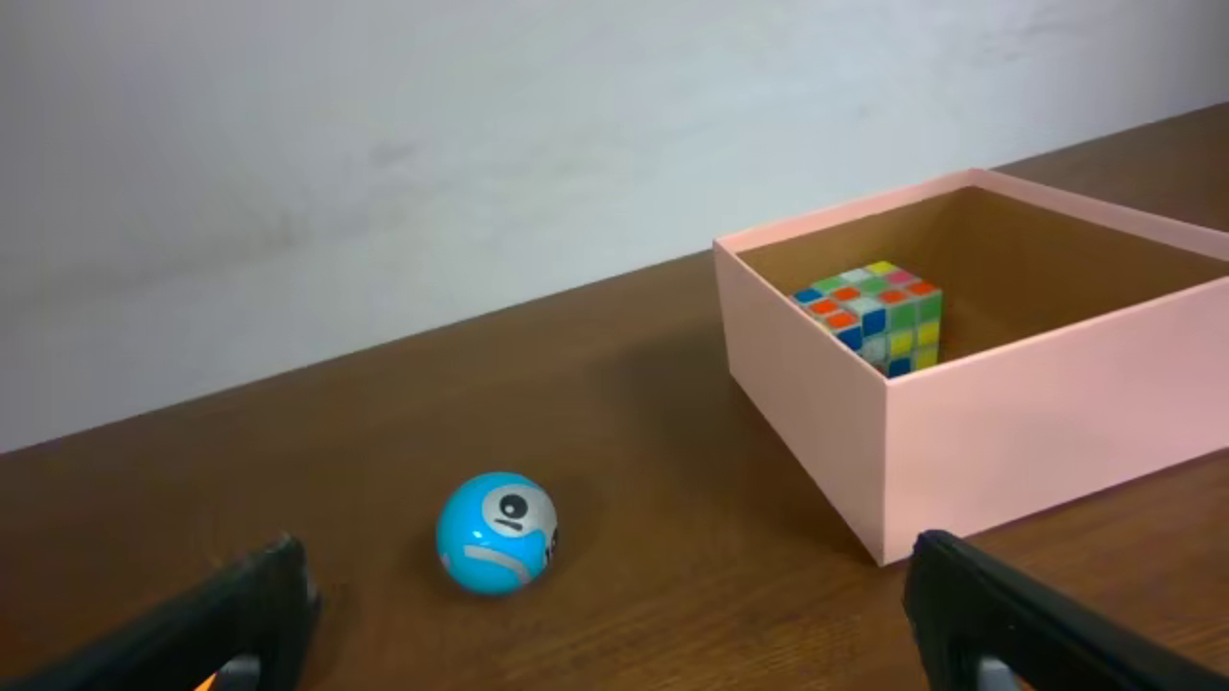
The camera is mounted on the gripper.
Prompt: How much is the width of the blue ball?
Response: 5.6 centimeters

